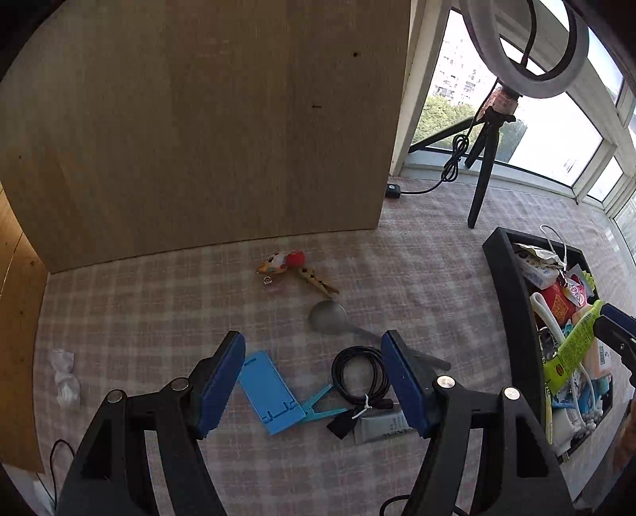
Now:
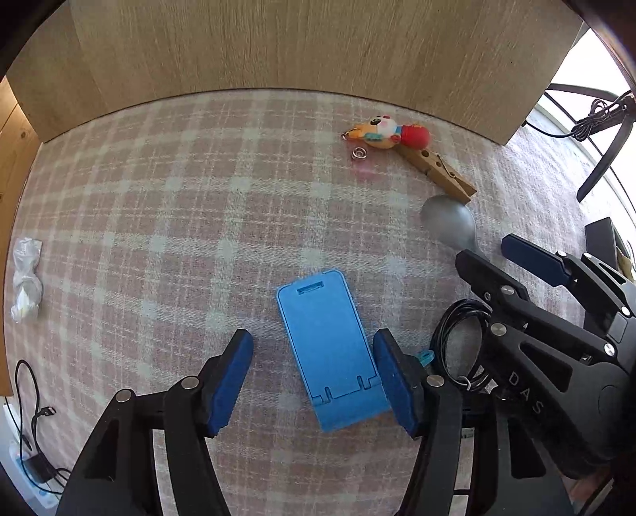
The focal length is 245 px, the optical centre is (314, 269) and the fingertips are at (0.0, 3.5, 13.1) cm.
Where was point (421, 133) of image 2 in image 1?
[298, 257]
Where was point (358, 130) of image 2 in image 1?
[263, 266]
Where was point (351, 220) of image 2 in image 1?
[269, 321]
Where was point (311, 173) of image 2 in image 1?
[242, 299]
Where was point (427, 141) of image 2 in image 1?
[303, 260]
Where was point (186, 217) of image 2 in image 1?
[180, 335]
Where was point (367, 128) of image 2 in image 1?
[267, 264]
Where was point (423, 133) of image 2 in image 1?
[300, 257]
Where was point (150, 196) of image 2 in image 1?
[155, 324]
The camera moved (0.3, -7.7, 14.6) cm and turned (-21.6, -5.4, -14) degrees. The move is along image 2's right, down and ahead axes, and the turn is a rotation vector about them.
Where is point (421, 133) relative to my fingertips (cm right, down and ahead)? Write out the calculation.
Match in image 1: (298, 257)
Lens distortion: too large to triangulate
Depth by eye ≈ 12.4 cm
Right of the camera ≈ 6.6 cm
Down from the camera ≈ -8.5 cm
From the fingertips = (right, down, depth) - fingertips = (6.6, -8.5, 12.4) - (0.0, 3.5, 13.1) = (6.6, -12.0, -0.7) cm
Would the fingertips close on that exact spot? no
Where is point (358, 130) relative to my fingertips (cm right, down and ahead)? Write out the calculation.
Match in image 1: (263, 266)
Lens distortion: too large to triangulate
Depth by eye ≈ 13.2 cm
Right of the camera ≈ 2.8 cm
Down from the camera ≈ -8.7 cm
From the fingertips = (right, down, depth) - fingertips = (2.8, -8.7, 13.2) - (0.0, 3.5, 13.1) = (2.8, -12.2, 0.1) cm
Would the fingertips close on that exact spot? no
